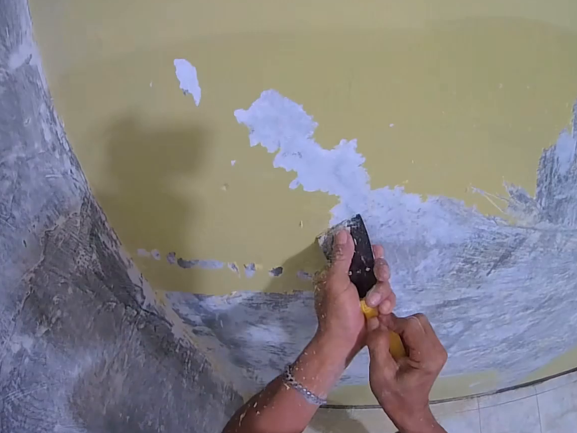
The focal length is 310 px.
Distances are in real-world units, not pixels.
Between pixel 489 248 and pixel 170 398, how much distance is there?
2.328ft

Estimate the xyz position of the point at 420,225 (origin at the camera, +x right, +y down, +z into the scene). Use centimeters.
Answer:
(15.5, 1.3, 34.2)

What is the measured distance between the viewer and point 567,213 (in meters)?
0.296

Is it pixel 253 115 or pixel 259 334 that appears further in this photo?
pixel 259 334

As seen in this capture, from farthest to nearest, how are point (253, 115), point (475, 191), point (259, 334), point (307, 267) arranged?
point (259, 334) > point (307, 267) > point (475, 191) > point (253, 115)

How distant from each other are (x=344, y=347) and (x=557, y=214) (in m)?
0.334

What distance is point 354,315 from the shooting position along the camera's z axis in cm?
30.7

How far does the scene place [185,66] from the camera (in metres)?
0.235

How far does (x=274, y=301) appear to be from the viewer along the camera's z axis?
20.12 inches

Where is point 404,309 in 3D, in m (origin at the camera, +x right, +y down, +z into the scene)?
(0.196, 0.163, 0.488)

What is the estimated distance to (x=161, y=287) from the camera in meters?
0.536

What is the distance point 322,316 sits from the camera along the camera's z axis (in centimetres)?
32.2

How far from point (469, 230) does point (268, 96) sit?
0.939 feet

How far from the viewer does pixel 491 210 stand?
1.020 feet

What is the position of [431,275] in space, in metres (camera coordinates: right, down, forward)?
(0.208, 0.091, 0.416)

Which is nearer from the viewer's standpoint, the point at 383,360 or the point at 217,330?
the point at 383,360

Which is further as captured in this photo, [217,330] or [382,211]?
[217,330]

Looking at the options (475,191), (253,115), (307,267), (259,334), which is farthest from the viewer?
(259,334)

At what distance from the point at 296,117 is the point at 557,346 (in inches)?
47.16

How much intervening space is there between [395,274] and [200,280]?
1.013 ft

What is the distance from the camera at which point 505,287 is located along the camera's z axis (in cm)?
42.9

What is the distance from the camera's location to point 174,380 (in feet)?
2.029

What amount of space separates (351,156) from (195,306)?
0.438 metres
